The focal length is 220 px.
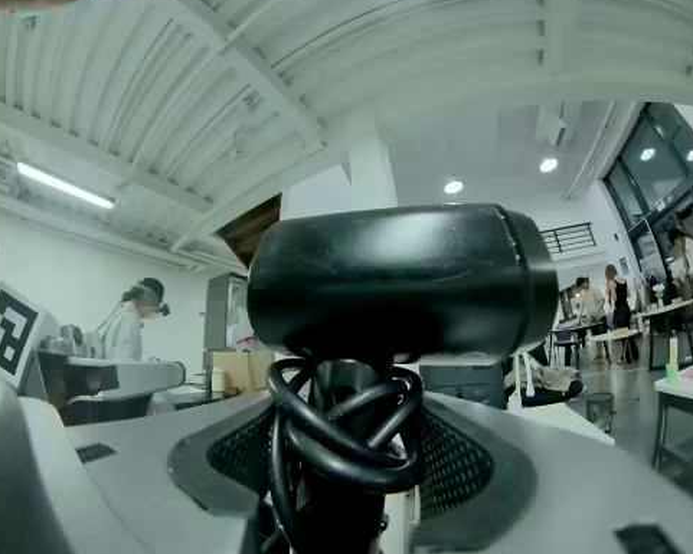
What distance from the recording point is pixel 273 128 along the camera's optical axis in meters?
1.543

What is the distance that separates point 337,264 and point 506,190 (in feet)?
22.441

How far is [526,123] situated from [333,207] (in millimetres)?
4379

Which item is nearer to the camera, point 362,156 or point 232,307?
point 362,156

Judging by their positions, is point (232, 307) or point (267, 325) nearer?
point (267, 325)

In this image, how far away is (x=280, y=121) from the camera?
1487mm

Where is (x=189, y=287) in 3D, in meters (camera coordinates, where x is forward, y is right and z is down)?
(3.194, -2.623, 0.158)

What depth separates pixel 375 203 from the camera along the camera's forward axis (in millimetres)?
1138

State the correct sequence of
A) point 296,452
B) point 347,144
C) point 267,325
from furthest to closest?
point 347,144 > point 267,325 > point 296,452

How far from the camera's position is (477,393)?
3.359ft

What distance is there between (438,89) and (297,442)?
5.950ft

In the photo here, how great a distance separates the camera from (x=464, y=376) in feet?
3.568

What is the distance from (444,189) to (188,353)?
657.1 cm

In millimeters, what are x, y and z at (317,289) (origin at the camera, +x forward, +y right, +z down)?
(91, -12, 5)

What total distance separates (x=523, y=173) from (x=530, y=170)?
0.208 meters

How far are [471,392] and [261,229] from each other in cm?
267.8

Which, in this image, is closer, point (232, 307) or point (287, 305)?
point (287, 305)

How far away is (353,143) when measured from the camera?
134.5 centimetres

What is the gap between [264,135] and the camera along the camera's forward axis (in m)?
1.597

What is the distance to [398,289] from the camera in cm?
8.4

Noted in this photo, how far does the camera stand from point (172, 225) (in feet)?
8.213

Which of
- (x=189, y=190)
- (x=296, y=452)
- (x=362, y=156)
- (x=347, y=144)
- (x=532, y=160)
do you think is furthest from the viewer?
(x=532, y=160)

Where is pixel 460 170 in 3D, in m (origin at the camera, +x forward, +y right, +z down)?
(4.538, 2.699, -2.564)
